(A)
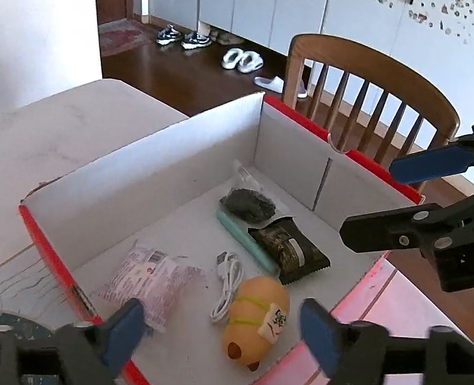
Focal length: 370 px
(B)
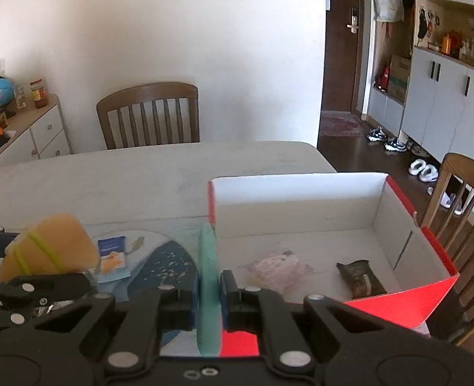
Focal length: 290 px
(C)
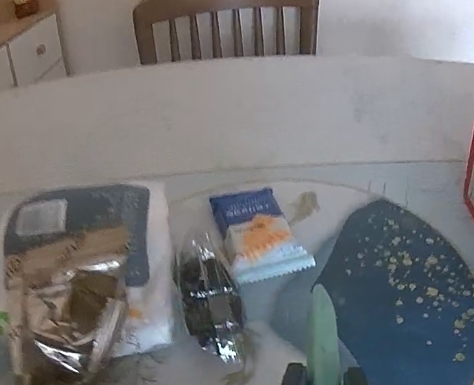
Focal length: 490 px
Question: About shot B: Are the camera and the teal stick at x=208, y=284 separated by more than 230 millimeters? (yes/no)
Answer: No

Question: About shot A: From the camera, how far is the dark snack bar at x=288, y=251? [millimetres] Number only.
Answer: 339

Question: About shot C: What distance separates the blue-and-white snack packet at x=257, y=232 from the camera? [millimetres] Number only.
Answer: 303

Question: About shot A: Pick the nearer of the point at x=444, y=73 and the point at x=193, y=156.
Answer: point at x=193, y=156

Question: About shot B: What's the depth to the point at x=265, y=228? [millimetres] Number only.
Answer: 447

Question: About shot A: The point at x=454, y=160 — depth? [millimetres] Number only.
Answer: 196

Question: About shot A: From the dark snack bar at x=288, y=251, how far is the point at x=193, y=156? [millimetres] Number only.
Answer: 135

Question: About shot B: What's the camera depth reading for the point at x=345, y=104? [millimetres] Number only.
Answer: 3012

